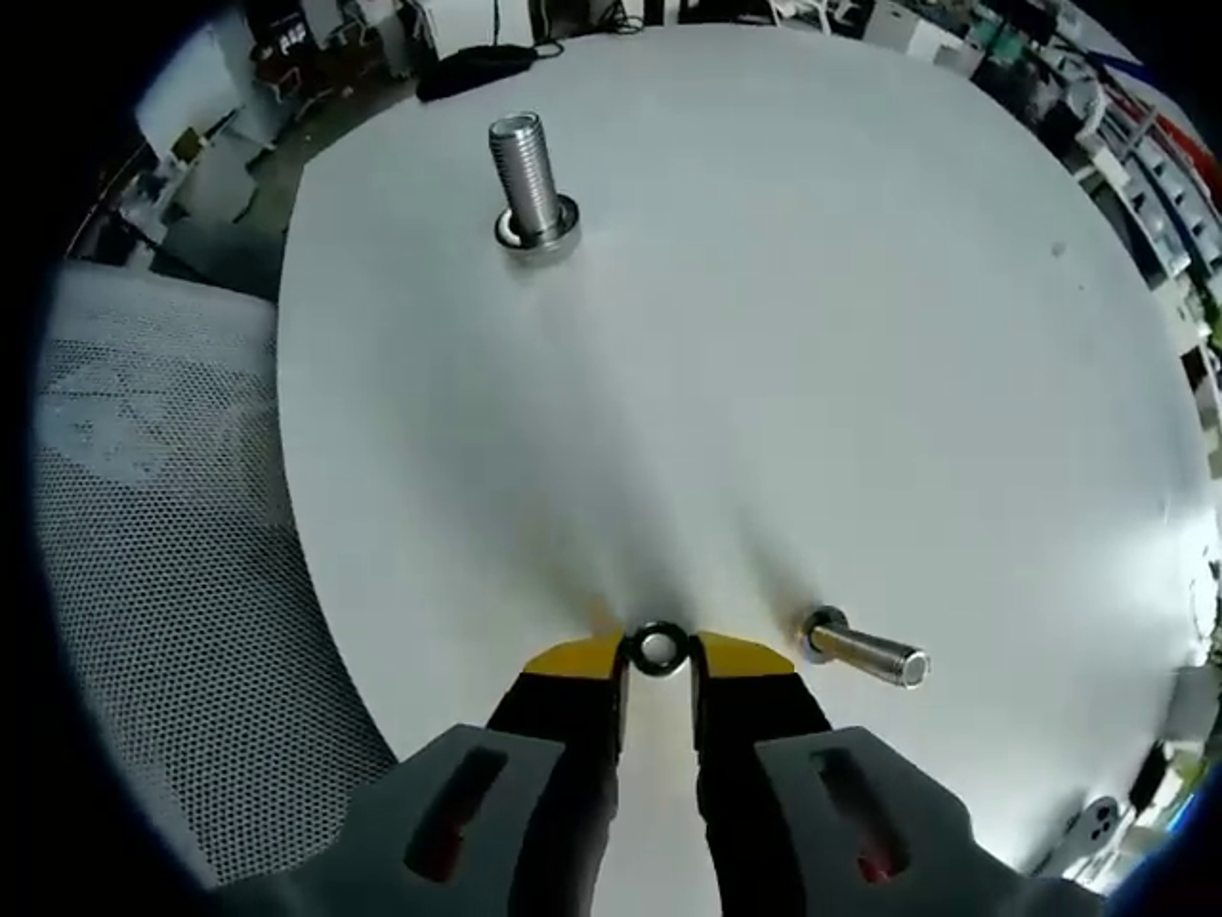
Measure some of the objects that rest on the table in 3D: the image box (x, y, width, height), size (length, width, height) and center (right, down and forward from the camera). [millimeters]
- silver metal bolt: [800, 606, 132, 82]; [18, 13, 60]; [66, 53, 89] mm

